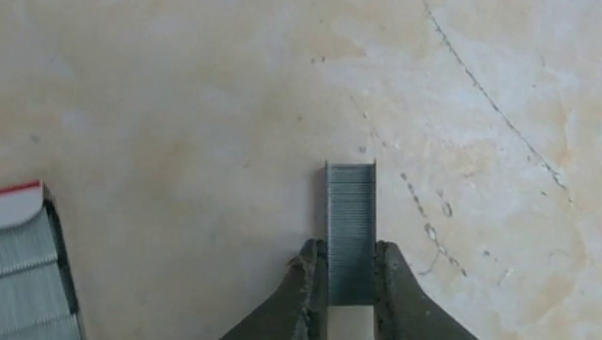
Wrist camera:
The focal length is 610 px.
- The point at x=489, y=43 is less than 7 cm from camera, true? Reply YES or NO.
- NO
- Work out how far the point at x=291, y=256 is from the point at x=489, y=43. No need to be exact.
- 8 cm
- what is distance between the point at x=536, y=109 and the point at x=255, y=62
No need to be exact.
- 8 cm
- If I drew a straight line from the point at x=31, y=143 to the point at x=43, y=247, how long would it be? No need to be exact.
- 3 cm
